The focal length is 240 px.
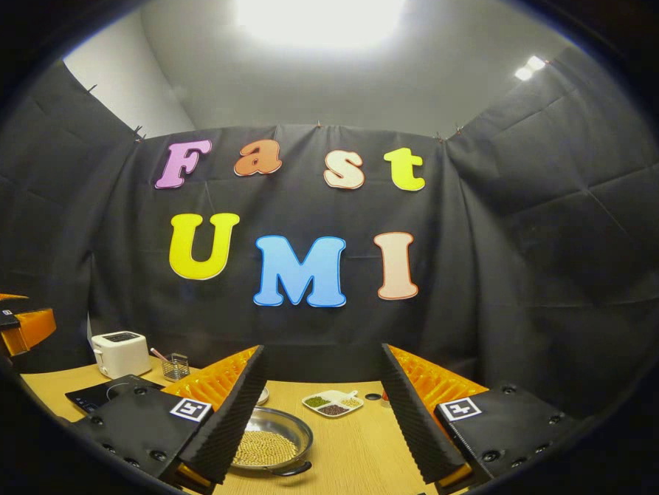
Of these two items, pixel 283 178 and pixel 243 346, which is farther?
pixel 283 178

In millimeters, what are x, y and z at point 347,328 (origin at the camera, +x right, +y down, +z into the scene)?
(70, 356, 870)

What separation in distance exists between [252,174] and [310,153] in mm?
309

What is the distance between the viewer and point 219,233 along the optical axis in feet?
3.044

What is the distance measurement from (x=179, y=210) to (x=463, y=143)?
1474mm

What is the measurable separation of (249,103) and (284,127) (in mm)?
1400

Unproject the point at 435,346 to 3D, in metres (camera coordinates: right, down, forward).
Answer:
(0.445, 0.466, 0.836)

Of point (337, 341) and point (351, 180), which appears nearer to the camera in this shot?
point (337, 341)

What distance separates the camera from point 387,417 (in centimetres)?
49.7

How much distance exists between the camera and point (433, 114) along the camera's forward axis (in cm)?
205.1

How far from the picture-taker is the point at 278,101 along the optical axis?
201.2 centimetres

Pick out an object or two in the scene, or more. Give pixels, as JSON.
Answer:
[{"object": "pot", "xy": [271, 445]}, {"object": "table", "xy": [360, 458]}, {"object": "dark handle", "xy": [297, 470]}, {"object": "small wire basket", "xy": [176, 366]}, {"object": "white toaster", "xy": [121, 353]}]

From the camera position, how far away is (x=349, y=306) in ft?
2.922

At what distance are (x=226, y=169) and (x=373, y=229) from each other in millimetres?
774

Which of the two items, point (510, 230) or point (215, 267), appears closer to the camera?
point (510, 230)

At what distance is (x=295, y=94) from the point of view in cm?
192.4

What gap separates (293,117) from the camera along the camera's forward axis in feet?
7.390

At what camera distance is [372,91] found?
6.150ft
